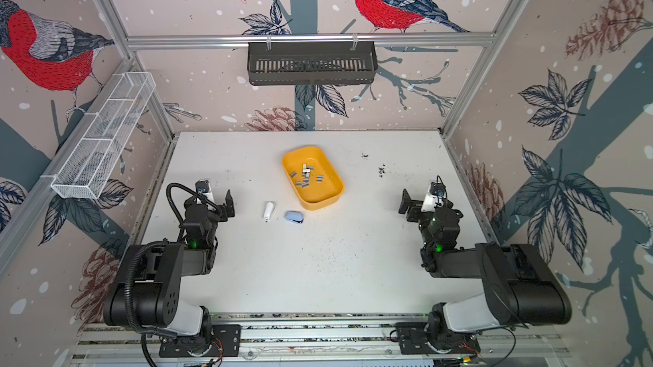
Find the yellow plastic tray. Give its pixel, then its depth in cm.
(316, 182), 107.2 cm
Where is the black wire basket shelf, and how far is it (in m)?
(280, 65), 1.080 m
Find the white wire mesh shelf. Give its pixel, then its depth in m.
(85, 170), 0.719 m
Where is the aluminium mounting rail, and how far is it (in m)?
(347, 347), 0.743 m
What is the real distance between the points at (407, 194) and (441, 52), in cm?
52.6
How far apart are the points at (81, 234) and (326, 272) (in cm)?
69.0
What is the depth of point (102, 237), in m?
0.866
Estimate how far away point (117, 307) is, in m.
0.437
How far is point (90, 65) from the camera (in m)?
0.824
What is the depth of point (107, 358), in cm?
74.0
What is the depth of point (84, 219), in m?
0.794
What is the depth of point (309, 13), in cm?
91.3
